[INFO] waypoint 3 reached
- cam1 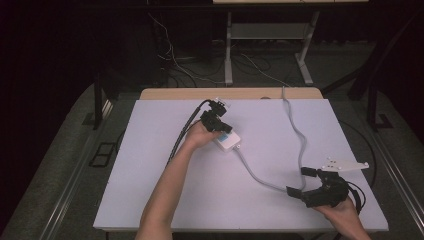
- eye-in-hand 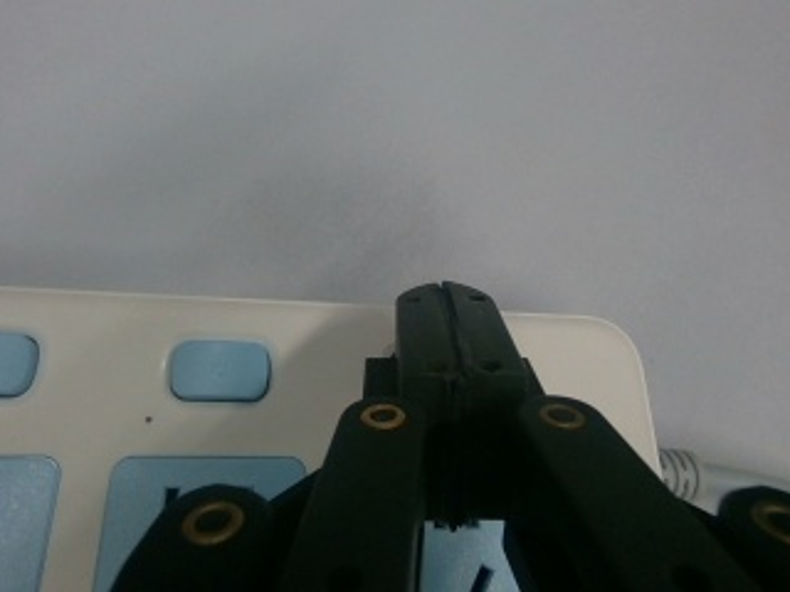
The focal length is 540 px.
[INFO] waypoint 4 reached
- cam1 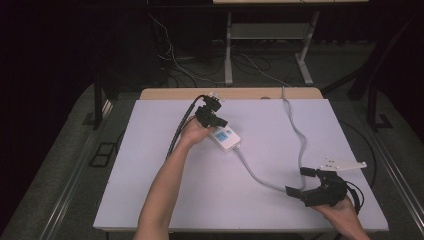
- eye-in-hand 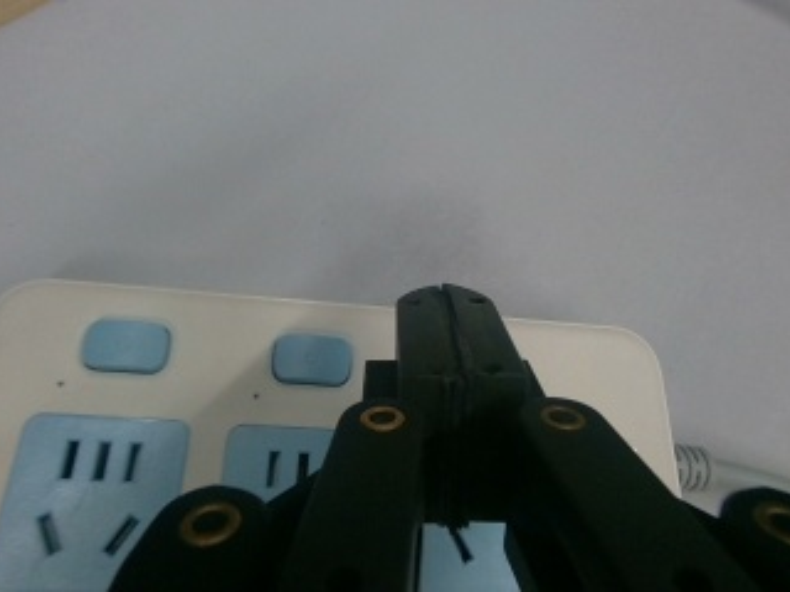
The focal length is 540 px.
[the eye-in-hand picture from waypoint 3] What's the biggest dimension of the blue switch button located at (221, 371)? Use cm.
2 centimetres
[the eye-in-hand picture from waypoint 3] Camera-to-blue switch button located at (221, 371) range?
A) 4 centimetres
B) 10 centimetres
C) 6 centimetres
B) 10 centimetres
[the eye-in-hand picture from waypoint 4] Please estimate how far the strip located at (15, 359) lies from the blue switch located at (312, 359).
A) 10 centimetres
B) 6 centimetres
B) 6 centimetres
